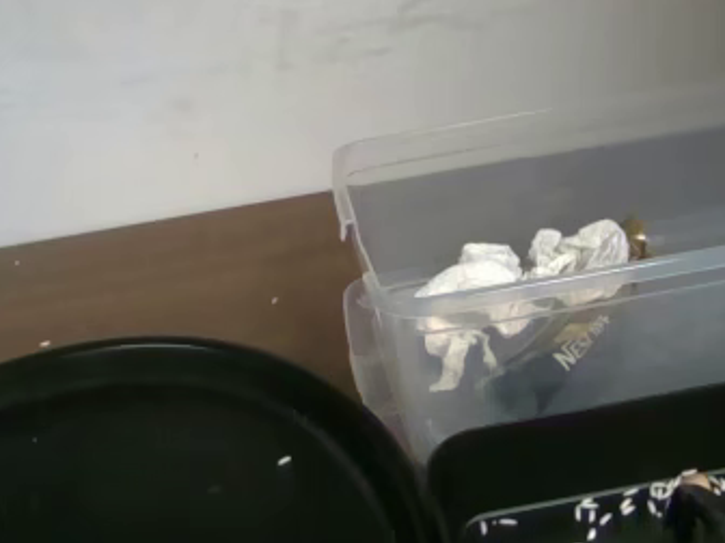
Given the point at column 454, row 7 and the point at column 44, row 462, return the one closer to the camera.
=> point at column 44, row 462
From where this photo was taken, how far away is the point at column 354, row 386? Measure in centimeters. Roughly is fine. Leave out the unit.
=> 39
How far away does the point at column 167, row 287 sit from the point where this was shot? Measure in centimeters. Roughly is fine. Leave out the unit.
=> 51
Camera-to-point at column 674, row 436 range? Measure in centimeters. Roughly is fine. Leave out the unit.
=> 30
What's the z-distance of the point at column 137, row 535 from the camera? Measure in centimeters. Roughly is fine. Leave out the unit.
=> 31
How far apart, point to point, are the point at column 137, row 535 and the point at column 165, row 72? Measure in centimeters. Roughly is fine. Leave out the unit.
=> 39
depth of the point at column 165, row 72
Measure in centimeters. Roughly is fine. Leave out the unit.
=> 57
